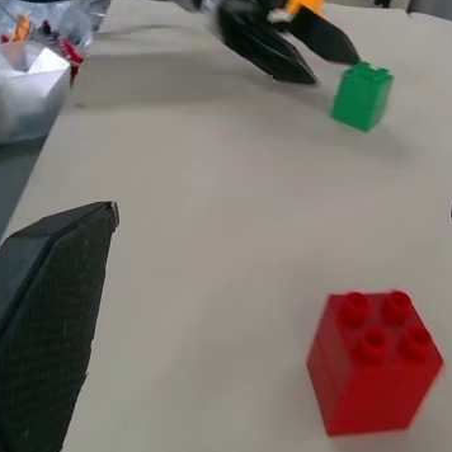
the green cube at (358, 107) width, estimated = 1.4 in
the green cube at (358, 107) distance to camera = 14.5 in
